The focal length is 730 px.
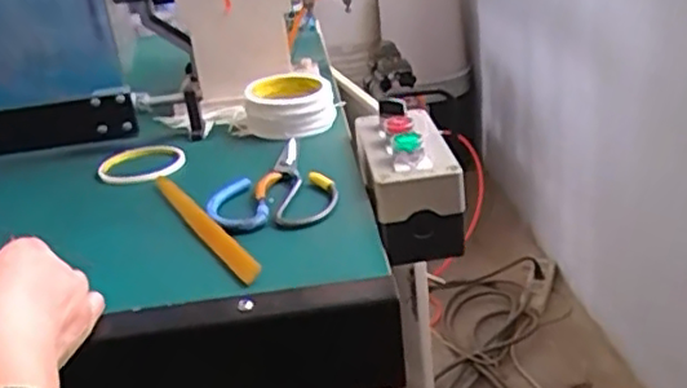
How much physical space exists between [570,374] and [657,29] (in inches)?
28.83

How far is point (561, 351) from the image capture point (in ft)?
5.437

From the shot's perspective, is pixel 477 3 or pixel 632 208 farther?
pixel 477 3

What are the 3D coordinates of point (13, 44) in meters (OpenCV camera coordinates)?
(-0.468, -0.212, 1.033)

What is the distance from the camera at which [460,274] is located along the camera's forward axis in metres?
2.060

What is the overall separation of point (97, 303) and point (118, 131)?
35.5 cm

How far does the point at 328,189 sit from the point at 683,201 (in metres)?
1.032

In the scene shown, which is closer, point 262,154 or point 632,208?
point 262,154

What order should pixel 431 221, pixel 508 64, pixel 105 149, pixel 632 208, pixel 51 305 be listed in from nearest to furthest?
1. pixel 51 305
2. pixel 431 221
3. pixel 105 149
4. pixel 632 208
5. pixel 508 64

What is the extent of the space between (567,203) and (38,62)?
133.9 centimetres

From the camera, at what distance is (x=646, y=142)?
4.994ft

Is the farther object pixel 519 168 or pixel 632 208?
pixel 519 168

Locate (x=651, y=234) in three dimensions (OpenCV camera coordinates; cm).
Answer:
(65.0, 8.6, 153.6)

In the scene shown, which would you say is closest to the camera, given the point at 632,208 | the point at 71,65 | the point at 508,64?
the point at 71,65

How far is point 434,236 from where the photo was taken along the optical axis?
63.6cm

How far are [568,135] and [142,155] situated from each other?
131.2cm

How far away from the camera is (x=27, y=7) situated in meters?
1.003

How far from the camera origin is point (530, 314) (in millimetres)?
1729

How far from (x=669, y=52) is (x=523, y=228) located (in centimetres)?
91.1

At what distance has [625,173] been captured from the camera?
1619mm

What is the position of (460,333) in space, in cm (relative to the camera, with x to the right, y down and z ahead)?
(27.5, 32.6, 171.1)

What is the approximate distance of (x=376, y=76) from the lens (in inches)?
82.74

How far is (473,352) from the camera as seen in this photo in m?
1.600
